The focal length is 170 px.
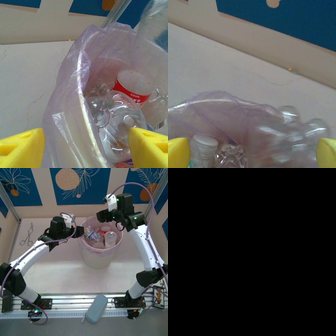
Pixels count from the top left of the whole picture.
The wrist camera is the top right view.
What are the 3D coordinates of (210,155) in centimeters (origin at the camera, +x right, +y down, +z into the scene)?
(-5.7, 9.8, 23.7)

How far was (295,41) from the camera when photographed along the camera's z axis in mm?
501

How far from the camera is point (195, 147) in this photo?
23.0cm

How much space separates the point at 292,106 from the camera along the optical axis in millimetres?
520

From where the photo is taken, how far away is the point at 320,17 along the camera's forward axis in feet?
1.340

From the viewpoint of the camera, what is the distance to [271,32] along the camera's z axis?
0.522 metres

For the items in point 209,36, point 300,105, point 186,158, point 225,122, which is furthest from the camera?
point 209,36

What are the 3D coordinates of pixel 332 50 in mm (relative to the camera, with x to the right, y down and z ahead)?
(215, -89, 464)

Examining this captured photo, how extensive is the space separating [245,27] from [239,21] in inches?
1.04

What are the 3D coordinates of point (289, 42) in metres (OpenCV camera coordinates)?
(0.111, -0.124, 0.517)

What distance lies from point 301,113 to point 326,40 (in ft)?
0.705

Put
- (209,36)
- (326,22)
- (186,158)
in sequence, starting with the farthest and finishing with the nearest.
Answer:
(209,36) > (326,22) > (186,158)

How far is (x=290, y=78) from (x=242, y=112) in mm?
391

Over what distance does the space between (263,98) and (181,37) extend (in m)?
0.419

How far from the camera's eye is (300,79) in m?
0.572

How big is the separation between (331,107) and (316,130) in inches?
3.51

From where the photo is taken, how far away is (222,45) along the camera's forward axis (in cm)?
65.9

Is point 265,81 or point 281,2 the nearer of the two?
point 281,2

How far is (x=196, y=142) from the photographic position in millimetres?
231

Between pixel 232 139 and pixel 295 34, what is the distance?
13.53 inches

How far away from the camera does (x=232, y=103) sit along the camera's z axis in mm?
202

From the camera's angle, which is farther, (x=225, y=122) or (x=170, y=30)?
(x=170, y=30)

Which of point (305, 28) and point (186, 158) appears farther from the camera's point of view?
point (305, 28)
